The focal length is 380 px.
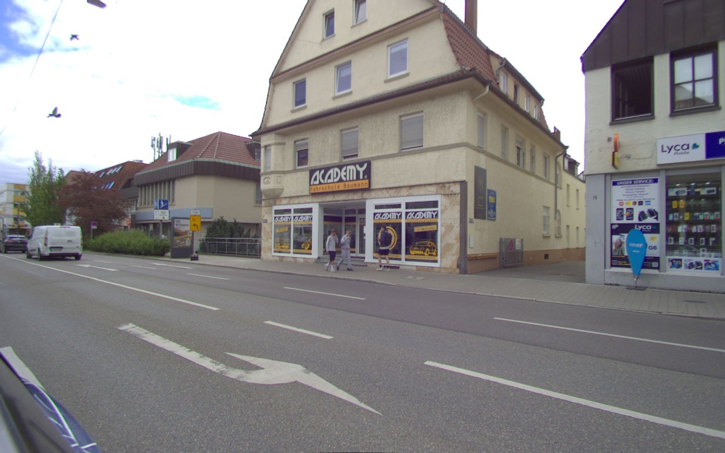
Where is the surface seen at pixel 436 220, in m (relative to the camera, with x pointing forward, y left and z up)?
(14.57, -3.08, 0.18)

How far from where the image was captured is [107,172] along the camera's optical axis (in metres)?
70.1

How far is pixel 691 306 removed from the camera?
8017 mm

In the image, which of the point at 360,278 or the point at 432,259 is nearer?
the point at 360,278

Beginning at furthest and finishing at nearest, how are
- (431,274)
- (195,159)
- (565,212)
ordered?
1. (195,159)
2. (565,212)
3. (431,274)

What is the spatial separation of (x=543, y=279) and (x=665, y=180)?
166 inches

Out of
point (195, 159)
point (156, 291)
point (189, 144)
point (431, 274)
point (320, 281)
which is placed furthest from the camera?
point (189, 144)

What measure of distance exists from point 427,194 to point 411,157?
5.52 ft

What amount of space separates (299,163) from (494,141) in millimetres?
10091

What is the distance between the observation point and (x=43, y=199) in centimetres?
6147

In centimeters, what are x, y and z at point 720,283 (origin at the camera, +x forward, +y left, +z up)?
(938, -906, -141)

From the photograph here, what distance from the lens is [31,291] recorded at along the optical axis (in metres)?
9.98

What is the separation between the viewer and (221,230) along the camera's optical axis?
30.4 metres

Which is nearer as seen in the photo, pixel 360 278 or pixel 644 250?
pixel 644 250

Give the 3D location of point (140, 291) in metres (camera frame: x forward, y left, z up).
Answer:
(9.61, 5.51, -1.65)

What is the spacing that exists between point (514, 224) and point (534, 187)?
3.76 metres

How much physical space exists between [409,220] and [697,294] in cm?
891

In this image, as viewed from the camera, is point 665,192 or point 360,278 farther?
point 360,278

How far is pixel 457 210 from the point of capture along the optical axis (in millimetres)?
13952

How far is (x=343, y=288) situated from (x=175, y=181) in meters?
31.6

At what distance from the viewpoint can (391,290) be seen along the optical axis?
10.9m

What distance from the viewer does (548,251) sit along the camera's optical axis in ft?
73.0

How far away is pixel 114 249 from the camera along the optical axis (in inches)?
1152
